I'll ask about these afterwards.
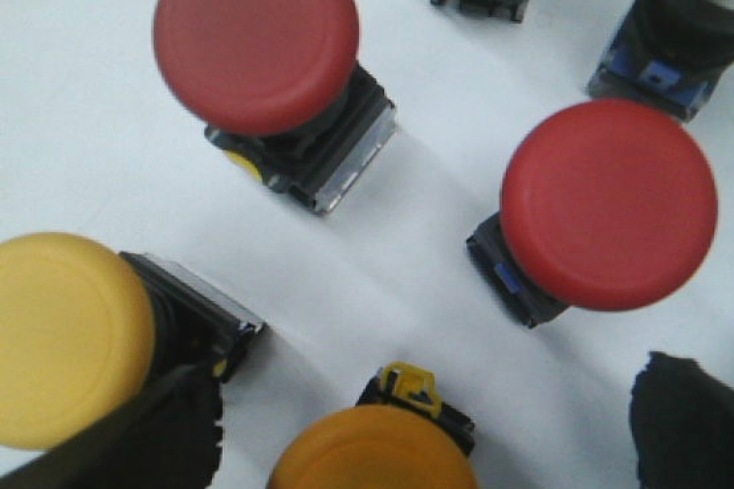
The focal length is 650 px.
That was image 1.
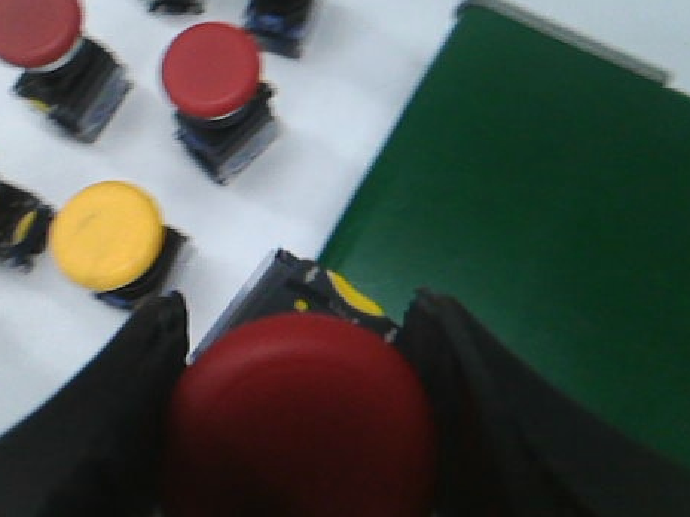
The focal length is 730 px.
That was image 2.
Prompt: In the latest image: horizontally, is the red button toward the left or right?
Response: left

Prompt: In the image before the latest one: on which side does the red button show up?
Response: right

